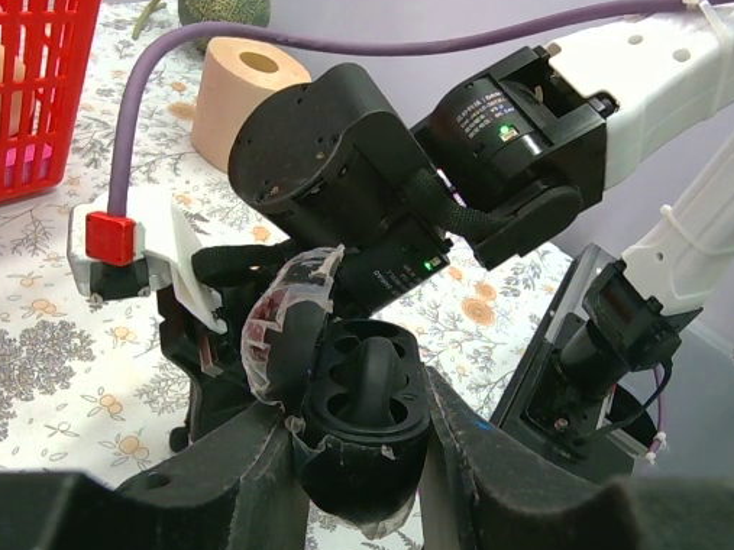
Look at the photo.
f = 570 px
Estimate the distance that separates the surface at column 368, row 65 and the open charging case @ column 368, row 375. about 0.804 meters
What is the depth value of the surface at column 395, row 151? about 0.231 meters
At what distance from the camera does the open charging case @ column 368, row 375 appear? about 0.107 meters
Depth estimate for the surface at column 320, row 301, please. about 0.116 meters
